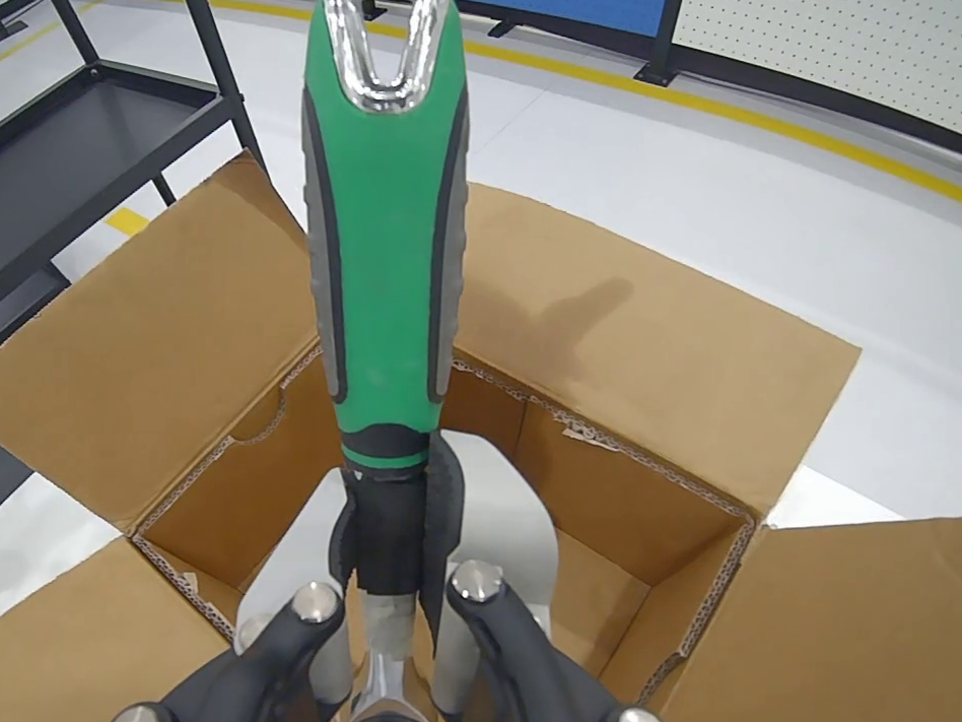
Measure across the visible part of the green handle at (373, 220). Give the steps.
Real size ≈ 2.7 cm
Edge pixels: (308, 220), (463, 220)
Size in pixels = 463 − 308 = 155 px
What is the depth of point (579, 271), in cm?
33.1
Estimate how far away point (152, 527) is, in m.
0.315
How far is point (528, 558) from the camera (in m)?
0.092
